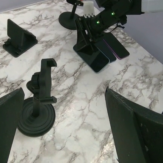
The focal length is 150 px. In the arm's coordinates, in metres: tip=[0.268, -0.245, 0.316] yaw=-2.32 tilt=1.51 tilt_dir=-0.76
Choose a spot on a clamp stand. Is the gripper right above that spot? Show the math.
Clamp stand: pixel (41, 95)
Spot straight below the gripper: (41, 146)
Offset right in the image ≈ -0.021 m
Offset up in the image ≈ 0.039 m
Image right, in the arm's axes = (cos(yaw), sin(yaw)) = (cos(-2.32), sin(-2.32)) = (-0.681, -0.732)
Image up, in the arm's axes = (-sin(yaw), cos(yaw)) = (0.732, -0.681)
Move = offset right · image right + offset up · image up = -0.021 · (-0.681, -0.732) + 0.039 · (0.732, -0.681) = (0.043, -0.011) m
Target = tip + move = (0.268, -0.245) + (0.043, -0.011) = (0.311, -0.256) m
Distance to move = √(0.043² + (-0.011)²) = 0.044 m
Lined up (within 0.02 m)? 0.044 ≥ 0.02, so no
